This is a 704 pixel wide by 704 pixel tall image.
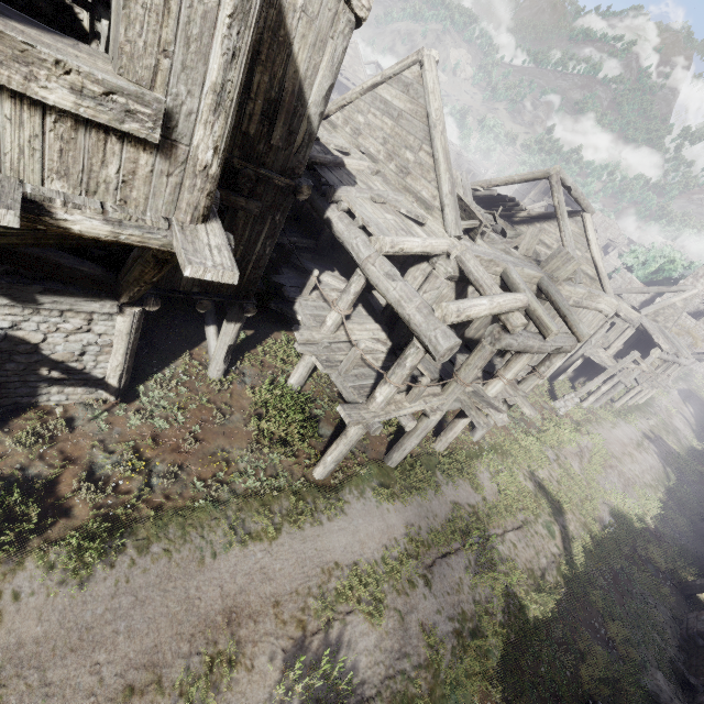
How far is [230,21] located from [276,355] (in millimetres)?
8980

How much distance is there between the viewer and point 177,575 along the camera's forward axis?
19.6 feet

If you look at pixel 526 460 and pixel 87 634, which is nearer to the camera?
pixel 87 634

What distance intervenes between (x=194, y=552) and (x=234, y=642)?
1584 mm

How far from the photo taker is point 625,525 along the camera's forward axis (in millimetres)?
14242

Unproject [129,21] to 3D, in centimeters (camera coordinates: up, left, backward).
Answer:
(218, 147, -232)

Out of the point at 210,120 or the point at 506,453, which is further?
the point at 506,453

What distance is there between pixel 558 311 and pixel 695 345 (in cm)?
3710

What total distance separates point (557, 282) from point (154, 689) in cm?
1462

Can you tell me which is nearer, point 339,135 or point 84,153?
point 84,153

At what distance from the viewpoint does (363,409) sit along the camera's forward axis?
7453 millimetres

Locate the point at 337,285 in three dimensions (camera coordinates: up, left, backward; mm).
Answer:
(2029, 453, -10734)

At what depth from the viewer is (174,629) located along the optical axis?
5.51 meters

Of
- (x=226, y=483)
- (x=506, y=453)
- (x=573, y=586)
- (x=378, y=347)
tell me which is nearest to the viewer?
(x=226, y=483)

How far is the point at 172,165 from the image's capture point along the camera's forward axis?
3062mm

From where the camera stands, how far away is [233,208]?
627 centimetres

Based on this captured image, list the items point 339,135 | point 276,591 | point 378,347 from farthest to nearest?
1. point 339,135
2. point 378,347
3. point 276,591

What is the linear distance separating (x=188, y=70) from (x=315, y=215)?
1028 cm

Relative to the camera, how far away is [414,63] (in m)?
9.82

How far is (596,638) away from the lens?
977 cm

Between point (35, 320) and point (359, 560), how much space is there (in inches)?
296

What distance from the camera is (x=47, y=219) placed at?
111 inches

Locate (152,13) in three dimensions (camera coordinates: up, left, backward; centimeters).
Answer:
(225, 133, -235)
